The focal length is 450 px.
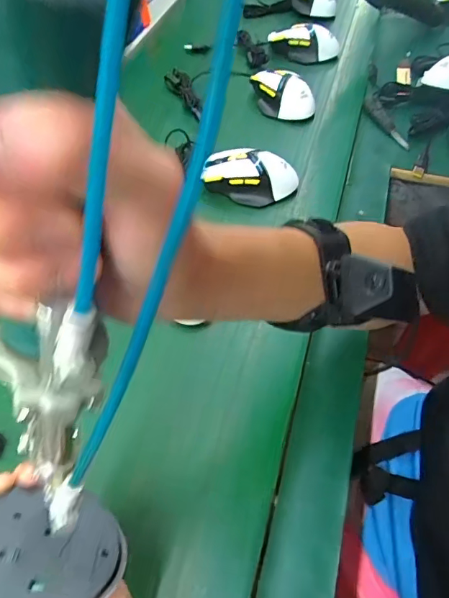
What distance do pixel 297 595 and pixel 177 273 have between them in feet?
0.88

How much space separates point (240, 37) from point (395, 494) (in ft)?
2.41

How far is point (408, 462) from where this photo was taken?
537 mm

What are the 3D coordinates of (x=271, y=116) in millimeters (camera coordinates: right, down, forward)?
(68, -264, 634)

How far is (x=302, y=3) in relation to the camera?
2.752ft

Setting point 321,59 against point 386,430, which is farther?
point 321,59

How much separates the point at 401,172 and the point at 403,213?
69 mm

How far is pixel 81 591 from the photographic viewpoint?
0.827 feet

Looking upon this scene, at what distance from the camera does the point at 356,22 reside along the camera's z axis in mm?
834

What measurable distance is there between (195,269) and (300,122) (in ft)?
1.72

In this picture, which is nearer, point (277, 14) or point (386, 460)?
point (386, 460)

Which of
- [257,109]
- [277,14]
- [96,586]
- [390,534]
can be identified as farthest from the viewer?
[277,14]

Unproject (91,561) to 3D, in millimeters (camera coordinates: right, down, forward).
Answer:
(-73, 144, 262)

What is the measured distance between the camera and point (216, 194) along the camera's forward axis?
52.8cm

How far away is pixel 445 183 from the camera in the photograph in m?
0.55

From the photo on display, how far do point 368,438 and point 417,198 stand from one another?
317 mm

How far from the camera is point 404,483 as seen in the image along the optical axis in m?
0.51

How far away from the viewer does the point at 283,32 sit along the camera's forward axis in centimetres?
72.5

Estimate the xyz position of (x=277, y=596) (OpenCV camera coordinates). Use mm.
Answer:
(37, 203, 324)

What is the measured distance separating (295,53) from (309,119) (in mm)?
185

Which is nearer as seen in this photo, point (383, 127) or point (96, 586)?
point (96, 586)

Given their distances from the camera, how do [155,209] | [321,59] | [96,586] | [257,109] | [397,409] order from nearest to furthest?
[155,209], [96,586], [397,409], [257,109], [321,59]

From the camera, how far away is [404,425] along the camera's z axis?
0.57 meters
